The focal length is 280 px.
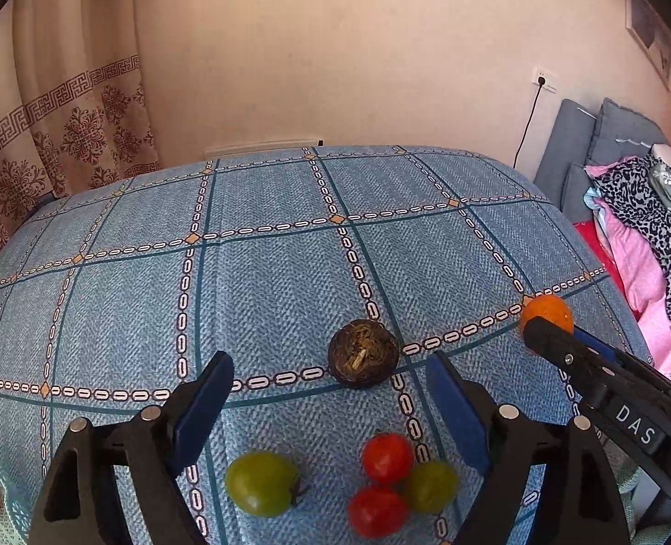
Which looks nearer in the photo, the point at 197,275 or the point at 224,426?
the point at 224,426

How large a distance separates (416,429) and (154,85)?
1.029 meters

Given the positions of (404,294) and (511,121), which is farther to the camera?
(511,121)

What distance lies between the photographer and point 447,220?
0.252 m

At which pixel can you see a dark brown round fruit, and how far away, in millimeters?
[363,361], 144 millimeters

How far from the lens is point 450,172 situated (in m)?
0.314

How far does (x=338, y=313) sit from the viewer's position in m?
0.180

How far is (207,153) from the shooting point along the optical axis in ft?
2.764

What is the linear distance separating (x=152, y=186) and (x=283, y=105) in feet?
2.187

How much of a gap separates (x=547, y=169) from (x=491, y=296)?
1.365 m

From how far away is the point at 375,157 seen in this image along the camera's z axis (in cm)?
33.5

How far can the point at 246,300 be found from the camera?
0.591ft

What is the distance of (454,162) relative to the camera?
33.8 cm

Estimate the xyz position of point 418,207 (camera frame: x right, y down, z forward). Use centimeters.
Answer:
(8.1, -6.4, 26.4)

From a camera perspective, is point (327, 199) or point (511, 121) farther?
point (511, 121)

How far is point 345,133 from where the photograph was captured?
89.4 cm

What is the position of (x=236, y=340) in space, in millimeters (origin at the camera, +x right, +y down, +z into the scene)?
(-60, 41, 161)

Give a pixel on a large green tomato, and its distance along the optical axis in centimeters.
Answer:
[261, 484], 9.1 centimeters

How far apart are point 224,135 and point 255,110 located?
13.4cm
